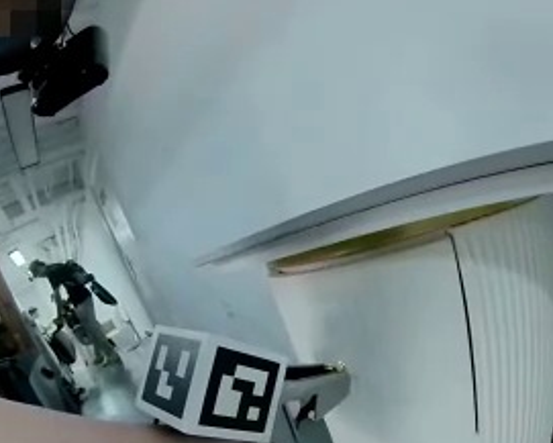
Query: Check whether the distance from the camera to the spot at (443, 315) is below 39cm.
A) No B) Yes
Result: B)
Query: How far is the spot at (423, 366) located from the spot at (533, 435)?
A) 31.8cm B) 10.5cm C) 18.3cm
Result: C)
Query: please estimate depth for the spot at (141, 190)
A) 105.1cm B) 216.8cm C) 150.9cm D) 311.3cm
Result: B)
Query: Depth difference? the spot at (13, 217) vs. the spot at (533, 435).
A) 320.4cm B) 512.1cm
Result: A)
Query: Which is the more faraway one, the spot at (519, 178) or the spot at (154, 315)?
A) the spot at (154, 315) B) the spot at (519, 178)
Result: A)
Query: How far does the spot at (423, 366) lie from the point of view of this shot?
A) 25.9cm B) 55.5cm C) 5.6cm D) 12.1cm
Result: A)
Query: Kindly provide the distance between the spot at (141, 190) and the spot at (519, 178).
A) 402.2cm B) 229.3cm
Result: B)
